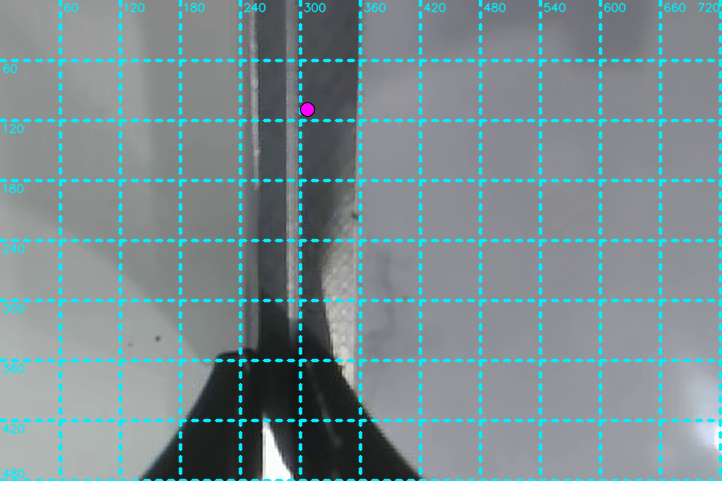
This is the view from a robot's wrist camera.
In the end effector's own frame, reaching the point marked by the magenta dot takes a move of 0.00 meters right, 0.05 meters up and 0.01 meters forward.
